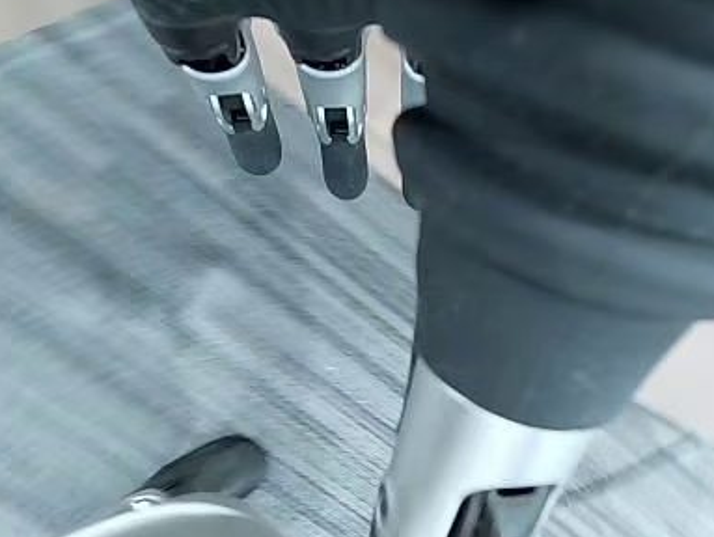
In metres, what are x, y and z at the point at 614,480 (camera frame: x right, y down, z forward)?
(0.334, 0.274, 0.716)

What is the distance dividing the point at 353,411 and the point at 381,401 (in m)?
0.035

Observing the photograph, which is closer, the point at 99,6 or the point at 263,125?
the point at 263,125

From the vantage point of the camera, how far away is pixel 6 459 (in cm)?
52.9

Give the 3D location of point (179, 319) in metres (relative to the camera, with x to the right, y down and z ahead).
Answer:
(-0.182, 0.054, 0.606)

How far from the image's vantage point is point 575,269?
0.060m

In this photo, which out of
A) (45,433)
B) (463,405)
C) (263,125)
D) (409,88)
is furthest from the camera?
(45,433)

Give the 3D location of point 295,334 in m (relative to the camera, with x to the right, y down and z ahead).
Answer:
(-0.068, 0.074, 0.638)

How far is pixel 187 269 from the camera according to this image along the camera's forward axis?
621 mm

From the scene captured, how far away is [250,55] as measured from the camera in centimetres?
15.6

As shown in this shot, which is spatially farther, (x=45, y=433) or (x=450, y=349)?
(x=45, y=433)

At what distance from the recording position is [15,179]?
23.35 inches

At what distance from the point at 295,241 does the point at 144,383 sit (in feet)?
0.723

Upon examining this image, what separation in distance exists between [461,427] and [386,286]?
23.19 inches

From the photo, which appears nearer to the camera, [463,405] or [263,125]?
[463,405]

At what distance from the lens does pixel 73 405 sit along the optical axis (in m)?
0.557

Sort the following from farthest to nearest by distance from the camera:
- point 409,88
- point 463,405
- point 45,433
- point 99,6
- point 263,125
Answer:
point 99,6 → point 45,433 → point 263,125 → point 409,88 → point 463,405

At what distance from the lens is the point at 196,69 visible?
15.7 centimetres

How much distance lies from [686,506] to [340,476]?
19.36 inches

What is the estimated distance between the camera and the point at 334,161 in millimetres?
200

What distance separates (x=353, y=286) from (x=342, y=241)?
0.054 metres

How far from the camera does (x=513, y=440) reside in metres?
0.097

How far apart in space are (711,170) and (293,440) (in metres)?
0.597
